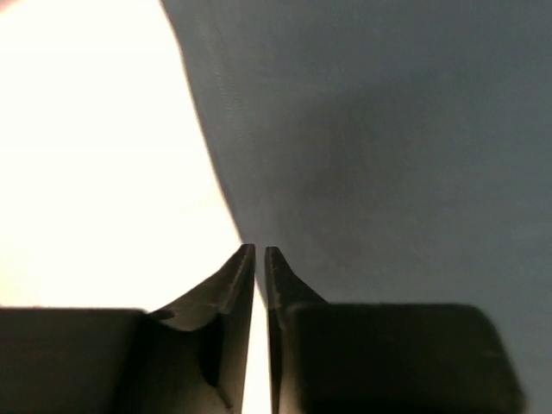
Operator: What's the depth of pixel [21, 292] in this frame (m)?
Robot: From the viewpoint of this photo, pixel [21, 292] is 0.267 m away.
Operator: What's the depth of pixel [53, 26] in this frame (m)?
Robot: From the viewpoint of this photo, pixel [53, 26] is 0.185 m away.
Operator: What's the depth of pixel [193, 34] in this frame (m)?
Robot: From the viewpoint of this photo, pixel [193, 34] is 0.168 m away.
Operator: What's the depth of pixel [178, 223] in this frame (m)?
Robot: From the viewpoint of this photo, pixel [178, 223] is 0.210 m away.
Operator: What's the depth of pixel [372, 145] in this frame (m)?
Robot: From the viewpoint of this photo, pixel [372, 145] is 0.167 m away.
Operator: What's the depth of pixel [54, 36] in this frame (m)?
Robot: From the viewpoint of this photo, pixel [54, 36] is 0.187 m away.
